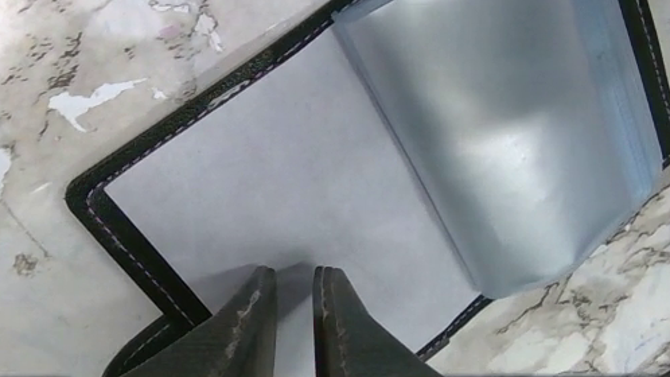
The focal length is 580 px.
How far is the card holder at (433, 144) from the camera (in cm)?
16.4
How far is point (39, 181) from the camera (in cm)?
13.1
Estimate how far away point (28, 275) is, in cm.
13.6
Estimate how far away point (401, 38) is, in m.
0.138
